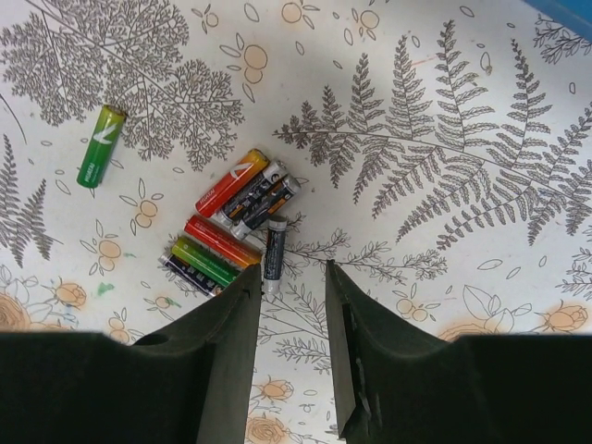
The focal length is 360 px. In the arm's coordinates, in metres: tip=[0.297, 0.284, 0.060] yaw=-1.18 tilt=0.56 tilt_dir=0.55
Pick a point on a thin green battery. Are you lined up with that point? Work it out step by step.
Thin green battery: at (112, 117)
Going straight down, the gripper lands at: (302, 234)
Gap right in the image ≈ -0.089 m
Gap up in the image ≈ 0.059 m
Image right, in the arm's axes = (cos(yaw), sin(yaw)) = (cos(-1.18), sin(-1.18)) = (0.381, -0.925)
Image up, in the arm's axes = (-sin(yaw), cos(yaw)) = (0.925, 0.381)
Move = gap right × image right + gap up × image up = -0.089 × (0.381, -0.925) + 0.059 × (0.925, 0.381) = (0.021, 0.105) m
Target = tip + move = (0.297, 0.284) + (0.021, 0.105) = (0.318, 0.389) m
Distance to move = √(0.021² + 0.105²) = 0.107 m
Lined up (within 0.02 m)? 0.107 ≥ 0.02, so no
